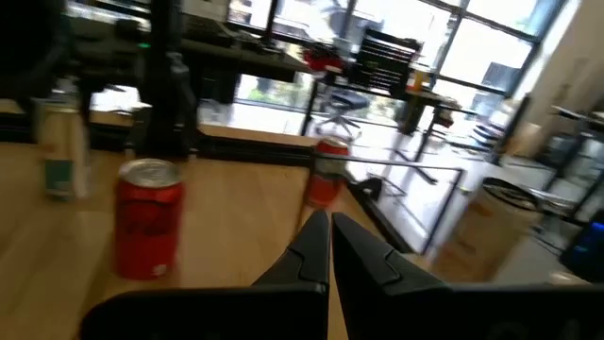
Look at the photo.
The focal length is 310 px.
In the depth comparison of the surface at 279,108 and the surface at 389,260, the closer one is the surface at 389,260.
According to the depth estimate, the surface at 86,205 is 0.41 m from the camera.
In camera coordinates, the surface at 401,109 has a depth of 4.01 m.
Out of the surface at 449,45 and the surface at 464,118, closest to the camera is the surface at 449,45.
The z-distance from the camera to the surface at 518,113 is 4.12 m.
